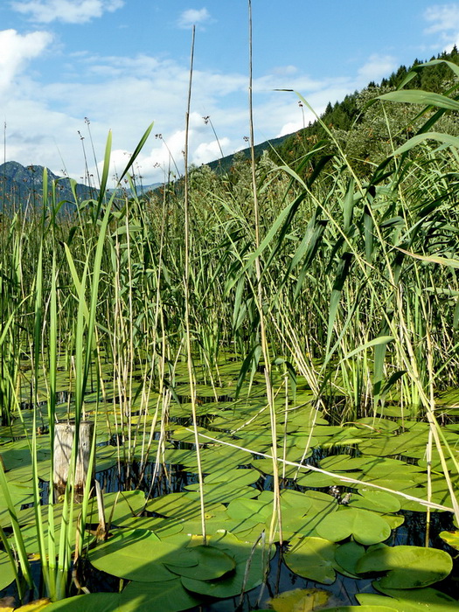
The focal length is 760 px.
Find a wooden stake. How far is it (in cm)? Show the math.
Pixel: (66, 456)
Edges: (74, 423), (75, 500)
Apparent span = sqrt((75 - 74)**2 + (500 - 423)**2) = 77 px
Physical span ~ 23.5 cm
Depth = focal length * physical span / apparent span = 760 * 23.5 / 77 = 231.9 cm
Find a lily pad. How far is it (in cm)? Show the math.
Pixel: (140, 555)
Edges: (89, 555), (196, 556)
Apparent span = sqrt((196 - 89)**2 + (556 - 555)**2) = 107 px
Physical span ~ 27.4 cm
Depth = focal length * physical span / apparent span = 760 * 27.4 / 107 = 194.6 cm
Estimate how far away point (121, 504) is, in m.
2.256
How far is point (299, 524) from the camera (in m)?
2.080
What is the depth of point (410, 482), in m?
2.272
